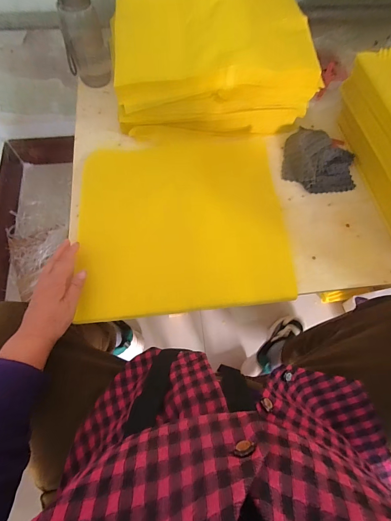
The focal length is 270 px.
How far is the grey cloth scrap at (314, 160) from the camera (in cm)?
54.2
